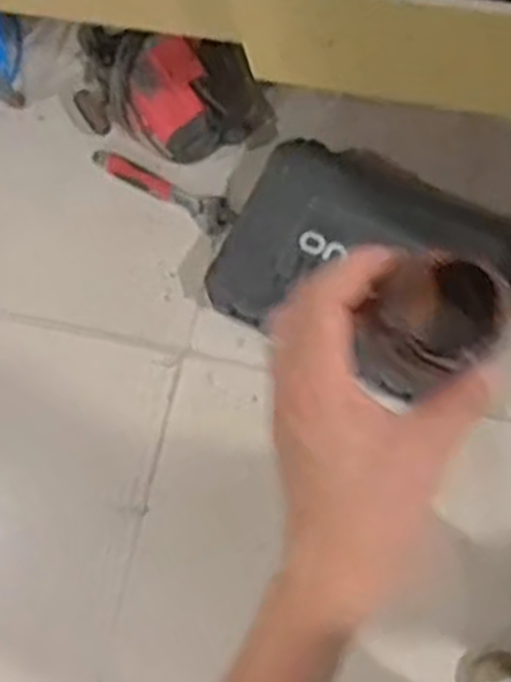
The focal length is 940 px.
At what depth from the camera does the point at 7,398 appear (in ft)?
5.226

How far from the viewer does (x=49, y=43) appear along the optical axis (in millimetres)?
1625

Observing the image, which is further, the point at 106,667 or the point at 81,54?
the point at 81,54

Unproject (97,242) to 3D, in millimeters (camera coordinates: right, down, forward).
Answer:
(-272, -169, 1636)

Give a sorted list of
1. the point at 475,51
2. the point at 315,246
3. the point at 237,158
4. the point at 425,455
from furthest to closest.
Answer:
the point at 237,158, the point at 315,246, the point at 475,51, the point at 425,455

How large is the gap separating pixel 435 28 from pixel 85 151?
0.864 m

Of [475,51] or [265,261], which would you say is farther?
[265,261]

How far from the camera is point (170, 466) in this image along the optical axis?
1.497 metres

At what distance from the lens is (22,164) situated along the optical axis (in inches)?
65.93

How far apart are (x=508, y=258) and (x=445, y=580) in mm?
488

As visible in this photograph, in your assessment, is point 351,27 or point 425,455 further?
point 351,27

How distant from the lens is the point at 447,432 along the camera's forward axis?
1.348 ft

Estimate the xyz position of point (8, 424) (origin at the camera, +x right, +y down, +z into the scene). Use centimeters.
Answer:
(-40.8, 13.9, 157.1)

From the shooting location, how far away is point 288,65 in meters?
1.050

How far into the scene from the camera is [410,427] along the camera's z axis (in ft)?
1.344

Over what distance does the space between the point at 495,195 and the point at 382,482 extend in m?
1.212

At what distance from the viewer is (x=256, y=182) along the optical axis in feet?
4.885

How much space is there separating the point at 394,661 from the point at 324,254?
0.610 meters

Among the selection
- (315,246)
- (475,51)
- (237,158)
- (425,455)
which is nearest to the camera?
(425,455)

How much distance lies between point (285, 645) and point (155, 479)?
3.652ft

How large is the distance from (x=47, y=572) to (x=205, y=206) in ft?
2.129

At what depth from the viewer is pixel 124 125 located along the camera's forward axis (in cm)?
157.1

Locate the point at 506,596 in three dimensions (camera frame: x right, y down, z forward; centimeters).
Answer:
(37.1, 37.8, 136.6)
